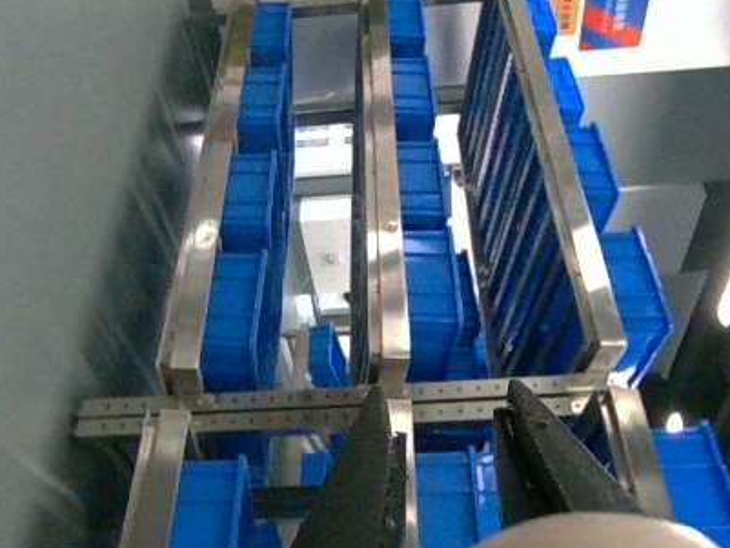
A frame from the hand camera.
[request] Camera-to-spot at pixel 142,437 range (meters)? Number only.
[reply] 1.732
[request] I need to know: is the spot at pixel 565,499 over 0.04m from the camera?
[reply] Yes
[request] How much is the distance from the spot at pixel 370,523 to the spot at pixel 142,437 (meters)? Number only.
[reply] 1.767
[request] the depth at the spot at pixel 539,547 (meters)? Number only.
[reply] 0.076
